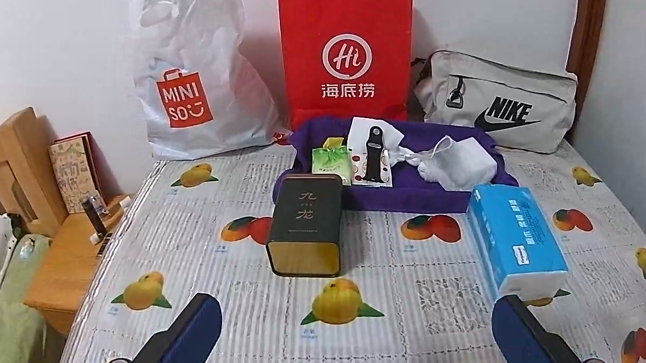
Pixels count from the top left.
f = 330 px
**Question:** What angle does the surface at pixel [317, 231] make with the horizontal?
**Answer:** 4°

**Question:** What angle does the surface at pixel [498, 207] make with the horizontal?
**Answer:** 7°

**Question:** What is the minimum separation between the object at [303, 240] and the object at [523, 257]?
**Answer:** 170 millimeters

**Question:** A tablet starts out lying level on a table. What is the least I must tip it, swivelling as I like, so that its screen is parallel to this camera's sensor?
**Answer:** 53°

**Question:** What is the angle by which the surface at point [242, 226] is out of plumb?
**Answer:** 90°

